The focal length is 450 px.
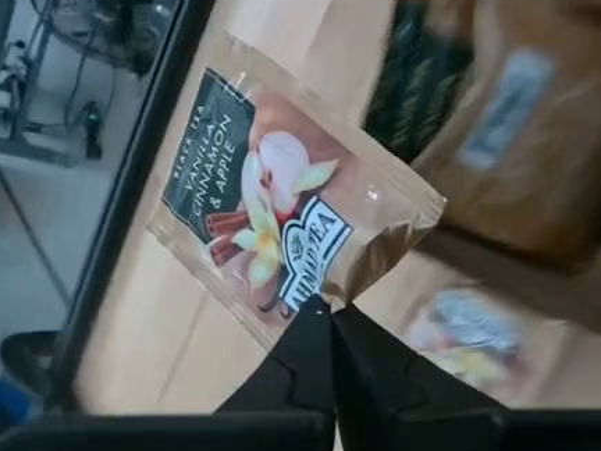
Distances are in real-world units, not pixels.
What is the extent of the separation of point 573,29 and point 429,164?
5.4cm

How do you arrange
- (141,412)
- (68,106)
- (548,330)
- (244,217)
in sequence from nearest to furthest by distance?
(244,217) → (548,330) → (141,412) → (68,106)

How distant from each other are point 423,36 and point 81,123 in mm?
2492

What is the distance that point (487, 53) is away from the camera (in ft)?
0.42

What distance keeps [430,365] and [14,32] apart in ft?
9.04

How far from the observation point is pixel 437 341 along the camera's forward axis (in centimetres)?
19.6

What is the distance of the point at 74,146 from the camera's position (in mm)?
2316

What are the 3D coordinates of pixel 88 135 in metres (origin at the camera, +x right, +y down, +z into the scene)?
(-1.067, -0.450, 2.219)

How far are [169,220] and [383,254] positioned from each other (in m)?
0.07

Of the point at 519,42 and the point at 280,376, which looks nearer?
the point at 280,376

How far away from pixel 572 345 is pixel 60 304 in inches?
95.27

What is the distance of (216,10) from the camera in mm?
335

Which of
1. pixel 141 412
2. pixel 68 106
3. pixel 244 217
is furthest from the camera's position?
pixel 68 106

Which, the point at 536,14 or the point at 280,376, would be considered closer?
the point at 280,376

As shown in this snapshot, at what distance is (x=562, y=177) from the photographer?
0.14 m

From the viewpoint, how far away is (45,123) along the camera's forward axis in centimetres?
250.4

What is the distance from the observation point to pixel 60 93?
7.995 ft

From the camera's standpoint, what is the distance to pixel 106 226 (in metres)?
0.36

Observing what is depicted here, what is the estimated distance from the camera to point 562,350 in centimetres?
17.1

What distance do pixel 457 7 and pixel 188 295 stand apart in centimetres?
24.7

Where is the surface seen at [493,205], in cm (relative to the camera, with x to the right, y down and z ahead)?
(5.7, -0.6, 13.7)

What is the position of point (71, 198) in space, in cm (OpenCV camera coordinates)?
(-117.3, -13.9, 225.2)

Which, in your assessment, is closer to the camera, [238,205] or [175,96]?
[238,205]
